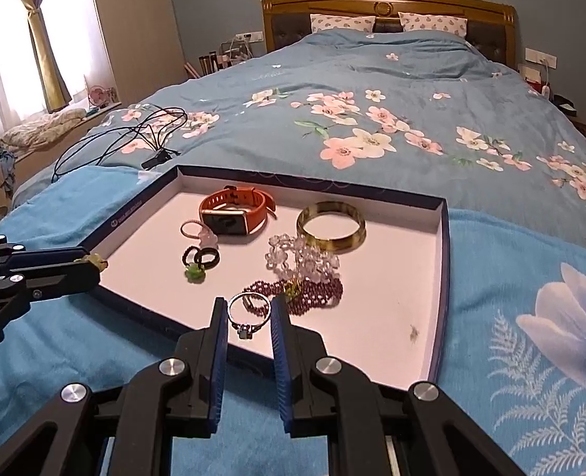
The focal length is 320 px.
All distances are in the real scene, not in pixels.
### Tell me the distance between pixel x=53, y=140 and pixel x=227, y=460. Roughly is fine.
about 2.3 metres

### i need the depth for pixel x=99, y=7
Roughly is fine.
about 1.6 metres

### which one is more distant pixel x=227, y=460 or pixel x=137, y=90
pixel x=137, y=90

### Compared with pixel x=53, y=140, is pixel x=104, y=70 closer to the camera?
nope

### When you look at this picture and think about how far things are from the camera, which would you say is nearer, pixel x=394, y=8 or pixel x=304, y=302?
pixel x=304, y=302

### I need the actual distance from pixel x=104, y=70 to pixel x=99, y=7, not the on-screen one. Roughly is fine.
about 0.5 metres

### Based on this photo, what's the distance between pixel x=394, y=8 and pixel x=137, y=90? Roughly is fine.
about 2.1 metres

